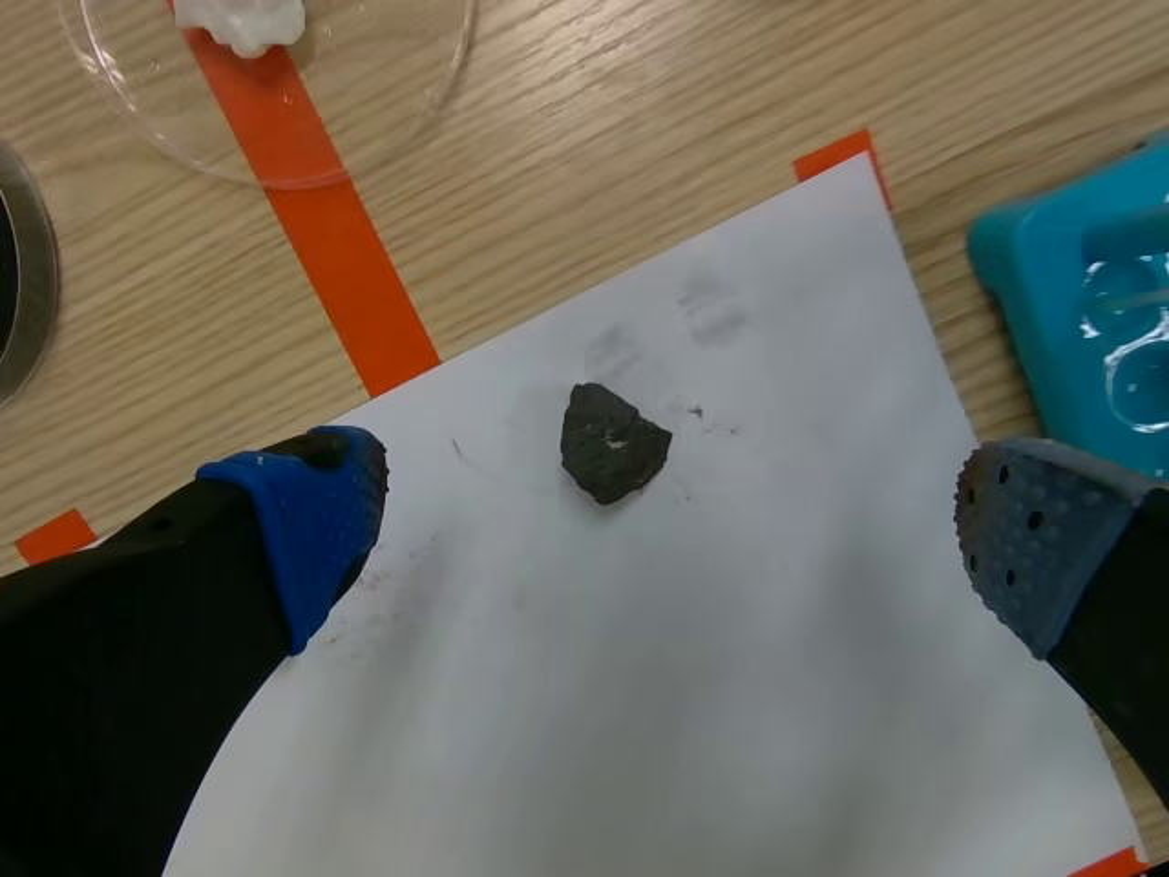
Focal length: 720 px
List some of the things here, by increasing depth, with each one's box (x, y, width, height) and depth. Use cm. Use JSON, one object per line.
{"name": "blue plastic tray", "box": [968, 135, 201, 342], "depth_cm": 16.0}
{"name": "dark grey rock", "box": [561, 384, 111, 122], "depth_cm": 16.2}
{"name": "orange tape strip", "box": [186, 31, 254, 365], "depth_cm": 16.5}
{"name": "clear petri dish", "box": [58, 0, 419, 188], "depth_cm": 16.5}
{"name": "black round metal container", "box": [0, 143, 60, 261], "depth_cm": 16.8}
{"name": "orange tape strip", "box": [795, 128, 96, 82], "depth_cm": 16.9}
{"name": "orange tape strip", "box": [16, 508, 81, 57], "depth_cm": 18.0}
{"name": "white paper sheet", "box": [168, 157, 968, 720], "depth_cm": 18.8}

